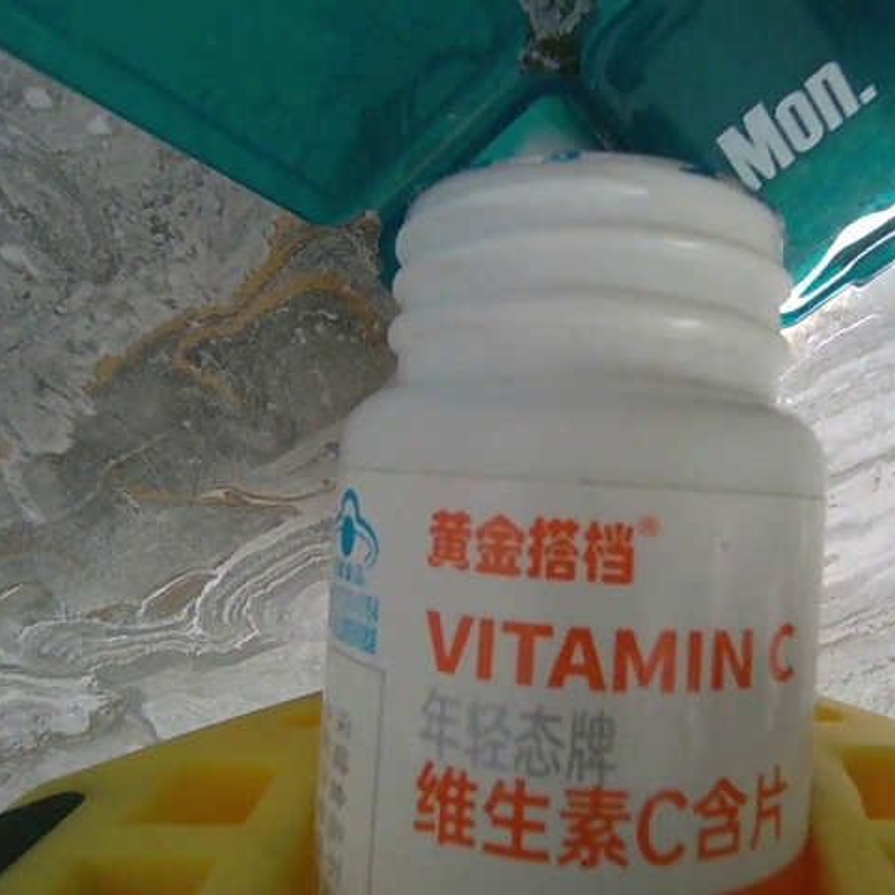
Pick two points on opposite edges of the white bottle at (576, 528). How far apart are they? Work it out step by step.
True size ≈ 4.1 cm
Opposite edges: (338, 517), (820, 541)
Size in pixels = √((820 − 338)² + (541 − 517)²) = 483 px
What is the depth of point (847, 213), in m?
0.079
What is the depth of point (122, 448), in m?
0.112
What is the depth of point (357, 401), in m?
0.111
